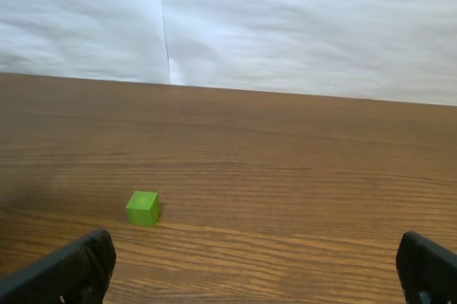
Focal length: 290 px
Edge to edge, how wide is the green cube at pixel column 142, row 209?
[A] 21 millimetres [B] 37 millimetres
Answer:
[B] 37 millimetres
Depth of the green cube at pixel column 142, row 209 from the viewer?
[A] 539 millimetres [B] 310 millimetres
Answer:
[B] 310 millimetres
